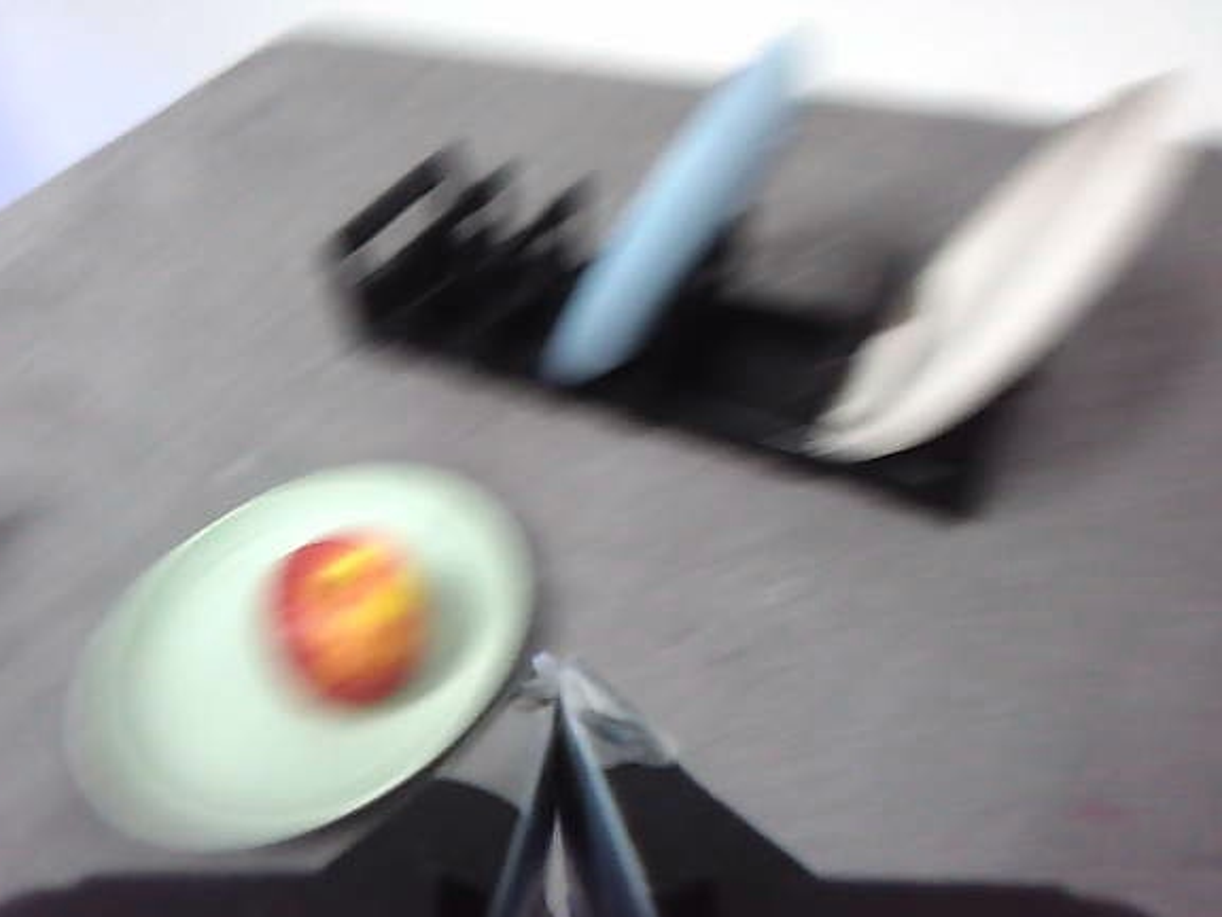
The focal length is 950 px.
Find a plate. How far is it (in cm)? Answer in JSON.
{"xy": [185, 703], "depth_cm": 45.9}
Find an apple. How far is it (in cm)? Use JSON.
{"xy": [348, 616], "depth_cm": 39.9}
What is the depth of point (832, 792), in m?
0.39
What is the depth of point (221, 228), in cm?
76.9
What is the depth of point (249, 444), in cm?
58.4
